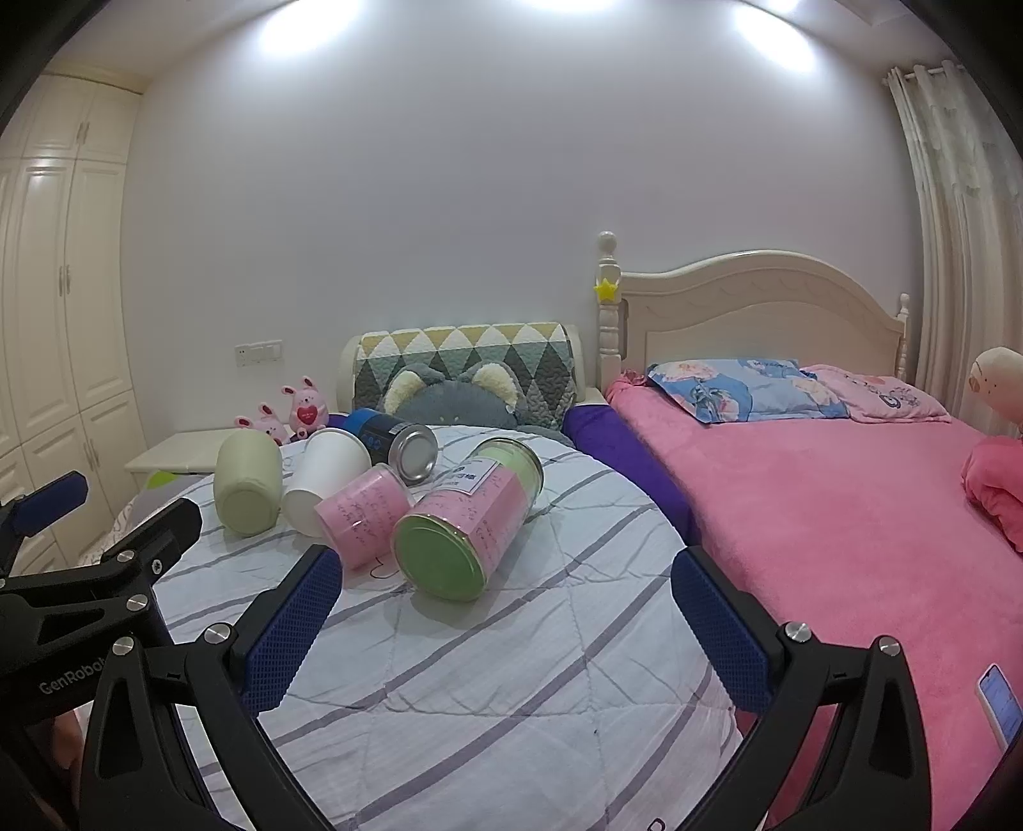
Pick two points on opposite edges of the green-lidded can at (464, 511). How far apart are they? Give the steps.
Physical size ≈ 6.1 cm
Edge pixels: (429, 491), (512, 540)
Size in pixels = √((512 - 429)² + (540 - 491)²) = 96 px
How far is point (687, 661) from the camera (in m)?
0.171
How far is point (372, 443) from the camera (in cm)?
38.9
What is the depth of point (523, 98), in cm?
96.7
